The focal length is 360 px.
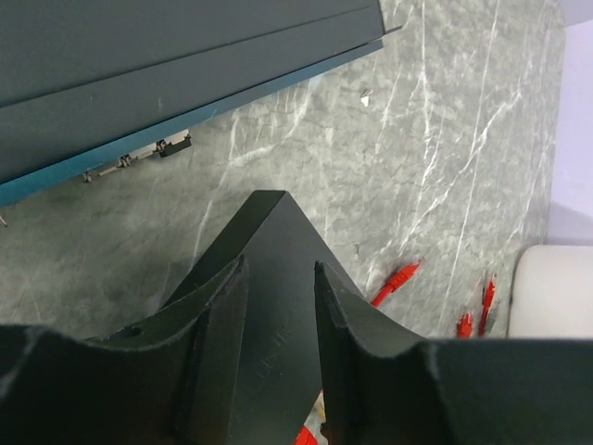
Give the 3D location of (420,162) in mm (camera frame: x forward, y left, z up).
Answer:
(312, -108, 54)

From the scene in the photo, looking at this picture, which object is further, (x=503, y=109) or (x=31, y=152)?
(x=503, y=109)

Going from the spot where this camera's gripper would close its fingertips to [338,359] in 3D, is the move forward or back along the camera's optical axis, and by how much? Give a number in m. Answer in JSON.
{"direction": "back", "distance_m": 0.075}

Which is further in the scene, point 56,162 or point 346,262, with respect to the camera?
point 346,262

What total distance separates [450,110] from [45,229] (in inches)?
13.44

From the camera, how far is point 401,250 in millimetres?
302

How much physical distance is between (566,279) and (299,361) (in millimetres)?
464

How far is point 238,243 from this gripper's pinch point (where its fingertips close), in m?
0.025

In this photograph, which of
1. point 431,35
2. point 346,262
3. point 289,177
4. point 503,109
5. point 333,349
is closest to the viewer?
point 333,349

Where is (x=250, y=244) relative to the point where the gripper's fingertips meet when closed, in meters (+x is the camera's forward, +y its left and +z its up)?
(0.011, 0.014, 0.009)

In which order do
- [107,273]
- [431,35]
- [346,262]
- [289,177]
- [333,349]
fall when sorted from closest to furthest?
1. [333,349]
2. [107,273]
3. [289,177]
4. [346,262]
5. [431,35]

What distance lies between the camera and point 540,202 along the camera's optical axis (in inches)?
24.32

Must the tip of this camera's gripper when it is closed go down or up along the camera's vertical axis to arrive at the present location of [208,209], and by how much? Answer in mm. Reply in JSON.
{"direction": "up", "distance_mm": 25}

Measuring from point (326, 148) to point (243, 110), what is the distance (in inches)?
2.57

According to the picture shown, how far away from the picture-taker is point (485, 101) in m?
0.406

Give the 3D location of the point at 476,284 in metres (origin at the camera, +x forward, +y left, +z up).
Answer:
(0.429, -0.216, -0.070)

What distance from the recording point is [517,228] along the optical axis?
531mm

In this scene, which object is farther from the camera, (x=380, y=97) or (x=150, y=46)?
(x=380, y=97)

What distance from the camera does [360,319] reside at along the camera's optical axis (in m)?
0.088

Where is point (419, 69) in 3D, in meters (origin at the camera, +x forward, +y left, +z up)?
(0.300, -0.103, 0.130)

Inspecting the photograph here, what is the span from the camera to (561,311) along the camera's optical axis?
475 mm

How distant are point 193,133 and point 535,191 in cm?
61.0

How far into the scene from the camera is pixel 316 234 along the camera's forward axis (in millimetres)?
190

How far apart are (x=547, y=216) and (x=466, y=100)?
42.3 cm

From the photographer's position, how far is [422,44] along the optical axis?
300 mm

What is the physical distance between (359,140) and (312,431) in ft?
0.651

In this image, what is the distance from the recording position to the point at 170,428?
0.068m
